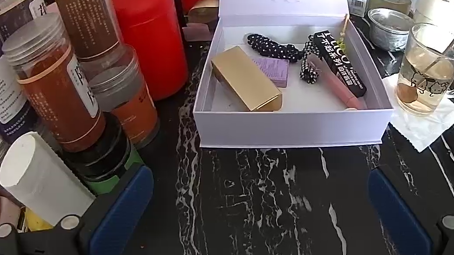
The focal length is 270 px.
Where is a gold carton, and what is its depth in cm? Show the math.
Location: (233, 67)
Edges: (234, 94), (260, 70)
Apparent size = √((260 - 234)² + (94 - 70)²) = 35 px
Actual size ≈ 4.5 cm
Depth = focal length · actual size / apparent size = 270 · 4.5 / 35 = 34.7 cm
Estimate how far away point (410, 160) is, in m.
0.281
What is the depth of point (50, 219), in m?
0.163
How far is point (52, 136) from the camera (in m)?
0.199
